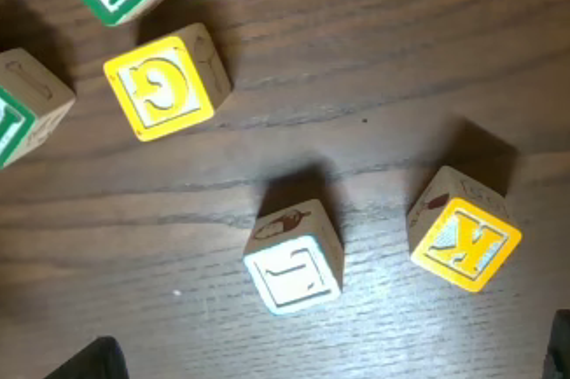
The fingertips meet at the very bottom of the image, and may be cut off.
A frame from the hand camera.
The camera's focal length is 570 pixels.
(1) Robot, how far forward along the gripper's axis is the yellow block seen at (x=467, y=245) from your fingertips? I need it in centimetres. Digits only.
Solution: 10.3
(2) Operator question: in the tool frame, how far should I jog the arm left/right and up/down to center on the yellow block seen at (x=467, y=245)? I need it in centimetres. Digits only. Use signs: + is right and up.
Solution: [5.3, -4.1]
